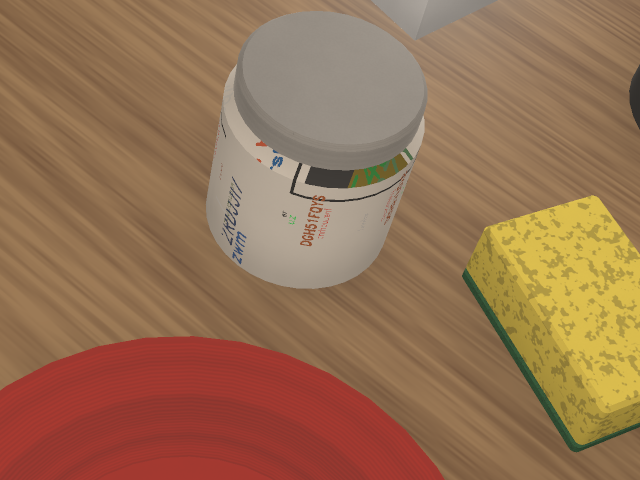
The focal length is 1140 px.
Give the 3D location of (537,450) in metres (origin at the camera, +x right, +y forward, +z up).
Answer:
(0.092, 0.481, -0.089)

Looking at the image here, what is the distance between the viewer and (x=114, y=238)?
1.662 ft

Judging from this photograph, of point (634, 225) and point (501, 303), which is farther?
point (634, 225)

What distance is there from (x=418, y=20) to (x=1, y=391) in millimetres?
305

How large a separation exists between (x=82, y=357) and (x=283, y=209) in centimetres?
9.9

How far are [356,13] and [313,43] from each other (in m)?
0.169

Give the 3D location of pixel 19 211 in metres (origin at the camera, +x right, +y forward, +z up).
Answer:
(-0.134, 0.506, 0.013)

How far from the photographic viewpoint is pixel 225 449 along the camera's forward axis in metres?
0.449

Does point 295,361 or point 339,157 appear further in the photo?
point 295,361

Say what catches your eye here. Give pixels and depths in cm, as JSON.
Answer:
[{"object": "jar", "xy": [314, 148], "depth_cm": 43.3}]

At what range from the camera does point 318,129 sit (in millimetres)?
436

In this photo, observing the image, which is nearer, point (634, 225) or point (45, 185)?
point (45, 185)

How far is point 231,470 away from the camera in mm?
446

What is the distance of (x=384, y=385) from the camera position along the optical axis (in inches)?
19.15

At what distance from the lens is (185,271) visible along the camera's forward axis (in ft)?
1.650

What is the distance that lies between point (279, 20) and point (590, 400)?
0.657ft

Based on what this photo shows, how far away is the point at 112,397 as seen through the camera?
17.56 inches

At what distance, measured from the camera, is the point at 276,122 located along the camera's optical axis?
1.426 ft
